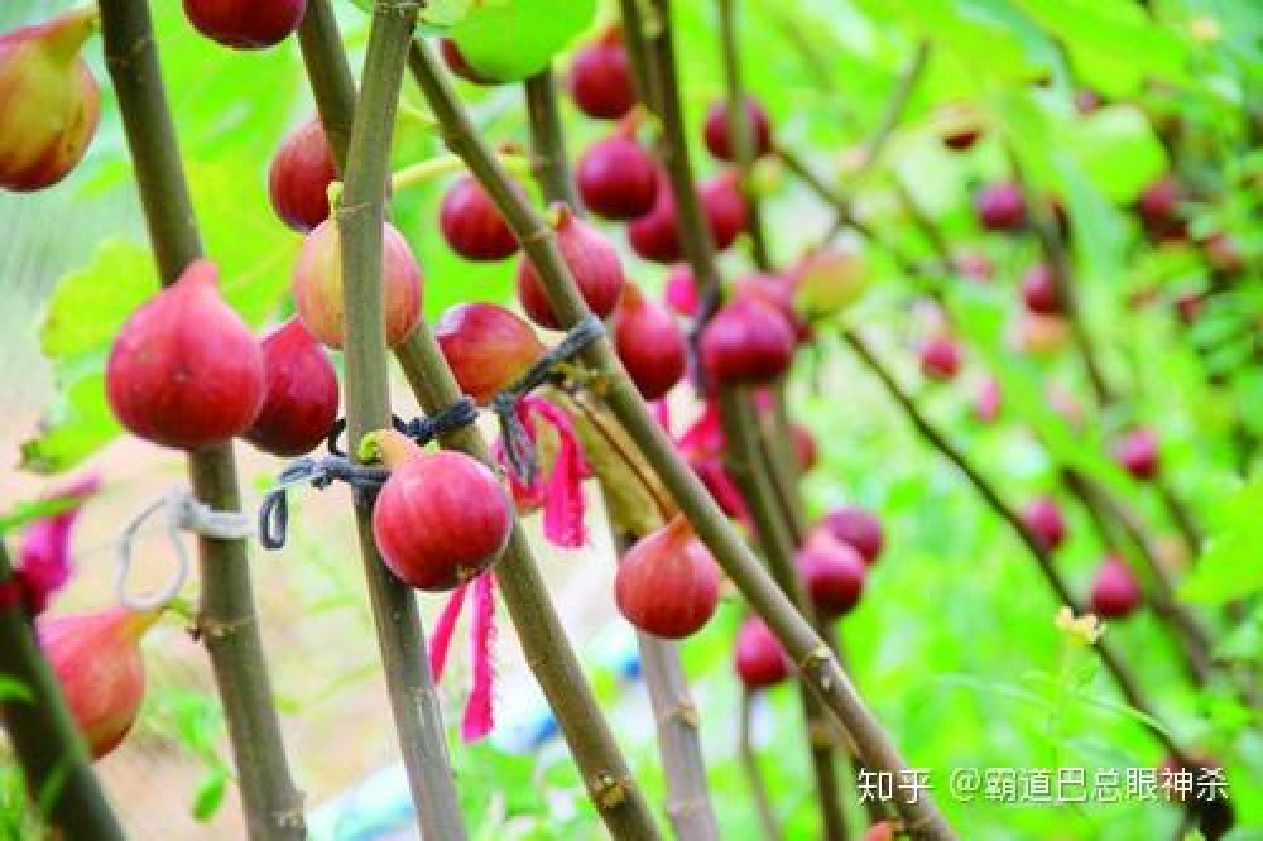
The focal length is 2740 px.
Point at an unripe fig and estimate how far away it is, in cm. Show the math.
Pixel: (185, 367)
Endpoints: (178, 445), (198, 261)
Size in the image = sqrt((198 - 178)**2 + (445 - 261)**2) = 185 px
Physical size ~ 5.4 cm
Depth = focal length * physical size / size in the image = 2740 * 5.4 / 185 = 80.0 cm
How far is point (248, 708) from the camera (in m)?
0.915
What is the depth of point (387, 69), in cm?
83.3
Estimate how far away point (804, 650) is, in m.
0.976
